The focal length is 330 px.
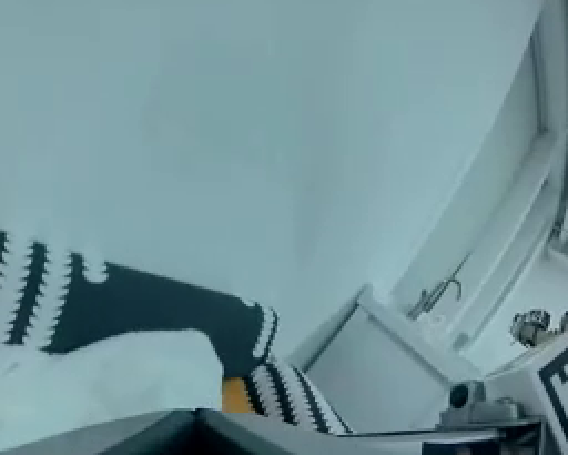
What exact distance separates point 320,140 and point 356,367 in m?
0.792

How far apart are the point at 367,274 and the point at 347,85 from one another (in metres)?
0.675

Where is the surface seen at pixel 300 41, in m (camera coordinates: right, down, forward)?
(0.046, -0.372, 0.645)

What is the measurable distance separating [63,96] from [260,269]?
0.592 meters

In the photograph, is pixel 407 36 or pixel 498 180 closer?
pixel 407 36

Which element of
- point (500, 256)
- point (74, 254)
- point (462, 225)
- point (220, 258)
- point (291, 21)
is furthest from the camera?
point (500, 256)

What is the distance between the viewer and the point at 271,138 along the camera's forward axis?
27.54 inches

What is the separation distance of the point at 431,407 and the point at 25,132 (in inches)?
48.85

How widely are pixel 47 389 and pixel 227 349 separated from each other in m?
0.416

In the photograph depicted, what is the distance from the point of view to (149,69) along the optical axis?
19.08 inches

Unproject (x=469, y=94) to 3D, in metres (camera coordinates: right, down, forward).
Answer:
(0.680, -0.471, 1.166)

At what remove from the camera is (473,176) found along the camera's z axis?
6.354 ft

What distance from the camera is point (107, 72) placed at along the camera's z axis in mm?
443

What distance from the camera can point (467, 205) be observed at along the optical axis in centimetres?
206.3

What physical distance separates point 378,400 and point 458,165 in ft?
3.035

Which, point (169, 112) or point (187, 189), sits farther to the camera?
point (187, 189)

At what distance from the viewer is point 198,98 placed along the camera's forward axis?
56.0cm

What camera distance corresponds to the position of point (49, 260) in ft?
1.454

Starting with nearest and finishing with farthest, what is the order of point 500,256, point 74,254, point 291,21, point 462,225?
point 74,254 < point 291,21 < point 462,225 < point 500,256

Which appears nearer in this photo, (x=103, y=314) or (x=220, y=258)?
(x=103, y=314)

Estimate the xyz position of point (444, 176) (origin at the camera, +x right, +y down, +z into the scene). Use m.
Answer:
(0.616, -0.193, 1.285)

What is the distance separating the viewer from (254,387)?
31.23 inches

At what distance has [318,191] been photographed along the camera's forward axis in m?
0.862
